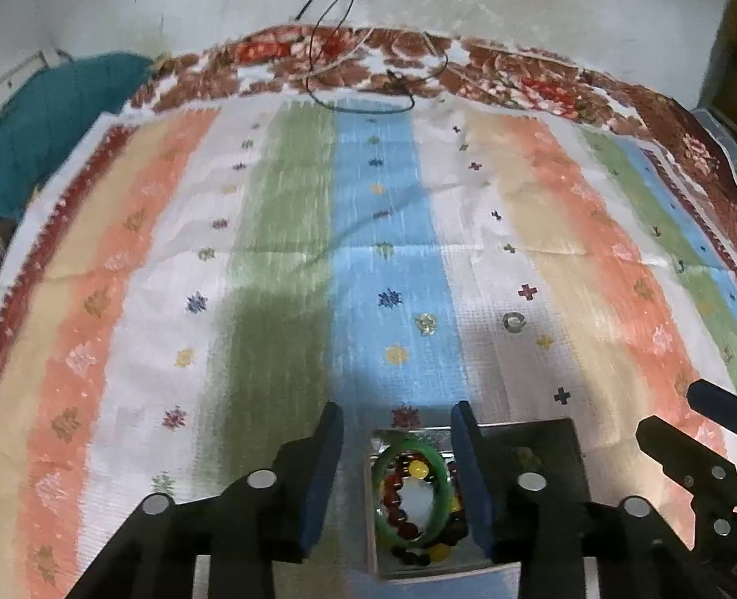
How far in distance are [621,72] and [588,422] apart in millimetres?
1122

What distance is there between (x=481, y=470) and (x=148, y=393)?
289 millimetres

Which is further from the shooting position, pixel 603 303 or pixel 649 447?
pixel 603 303

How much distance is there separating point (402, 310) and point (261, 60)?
73.7 cm

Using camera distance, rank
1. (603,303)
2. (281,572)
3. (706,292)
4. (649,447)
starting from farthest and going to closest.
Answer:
(706,292), (603,303), (281,572), (649,447)

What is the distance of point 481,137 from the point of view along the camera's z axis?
548mm

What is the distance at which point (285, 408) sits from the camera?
0.270 meters

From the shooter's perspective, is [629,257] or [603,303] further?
[629,257]

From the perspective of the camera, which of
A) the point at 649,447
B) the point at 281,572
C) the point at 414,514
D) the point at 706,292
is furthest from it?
the point at 706,292

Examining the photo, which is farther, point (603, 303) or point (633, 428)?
point (603, 303)

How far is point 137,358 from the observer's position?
0.933 ft

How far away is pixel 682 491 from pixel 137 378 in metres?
0.530

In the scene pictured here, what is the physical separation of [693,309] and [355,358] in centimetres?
47.6

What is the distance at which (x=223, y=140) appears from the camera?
0.508 m

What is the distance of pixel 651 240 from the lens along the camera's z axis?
0.441 m

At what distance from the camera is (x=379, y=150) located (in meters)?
0.500

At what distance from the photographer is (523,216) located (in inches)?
16.75

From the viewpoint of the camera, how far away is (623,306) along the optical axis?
13.82 inches

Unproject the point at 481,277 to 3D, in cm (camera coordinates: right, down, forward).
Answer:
(11.7, -2.4, 36.1)

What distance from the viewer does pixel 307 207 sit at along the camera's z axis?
417mm

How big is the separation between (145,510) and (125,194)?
0.523 meters

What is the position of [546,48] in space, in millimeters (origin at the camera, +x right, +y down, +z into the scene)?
(479, -725, 749)

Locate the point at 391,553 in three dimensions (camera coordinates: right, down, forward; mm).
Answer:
(13, 174, 205)
